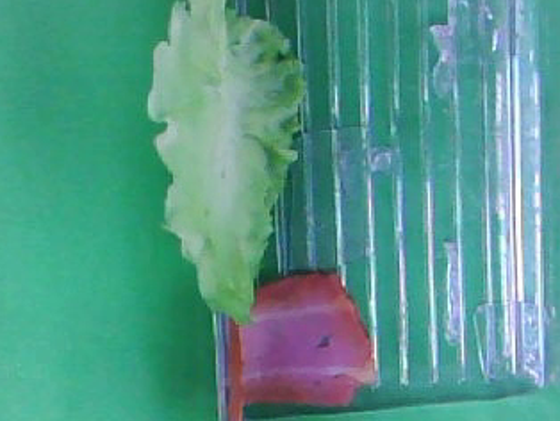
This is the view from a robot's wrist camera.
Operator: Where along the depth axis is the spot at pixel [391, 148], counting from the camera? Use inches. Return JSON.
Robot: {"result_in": 12.8}
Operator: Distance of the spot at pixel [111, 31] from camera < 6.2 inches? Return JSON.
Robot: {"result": false}
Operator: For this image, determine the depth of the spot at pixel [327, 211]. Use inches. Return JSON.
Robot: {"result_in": 12.8}
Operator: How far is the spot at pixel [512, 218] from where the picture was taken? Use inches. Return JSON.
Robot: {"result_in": 13.2}
